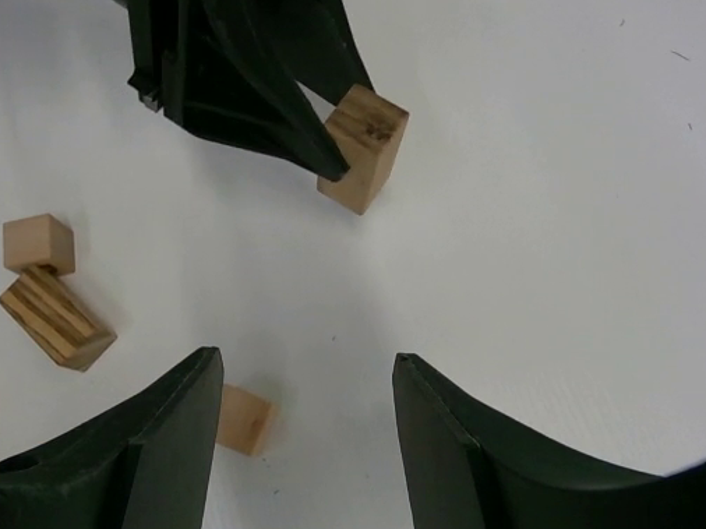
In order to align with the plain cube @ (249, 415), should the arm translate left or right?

Left.

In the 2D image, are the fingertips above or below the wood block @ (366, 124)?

Below.

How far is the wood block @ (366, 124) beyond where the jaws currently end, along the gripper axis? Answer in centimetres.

13.4 centimetres.

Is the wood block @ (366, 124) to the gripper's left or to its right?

Right.

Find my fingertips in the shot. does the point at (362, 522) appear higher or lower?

Lower.

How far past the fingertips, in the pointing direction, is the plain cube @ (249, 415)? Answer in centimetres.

5.6 centimetres.

